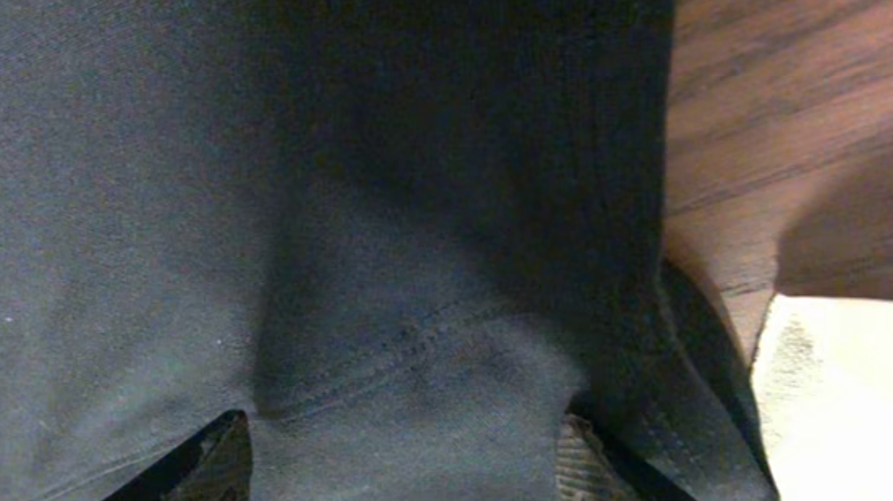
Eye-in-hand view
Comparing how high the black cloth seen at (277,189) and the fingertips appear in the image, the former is higher.
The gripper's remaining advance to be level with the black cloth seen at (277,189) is 1 cm.
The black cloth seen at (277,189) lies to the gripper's left.
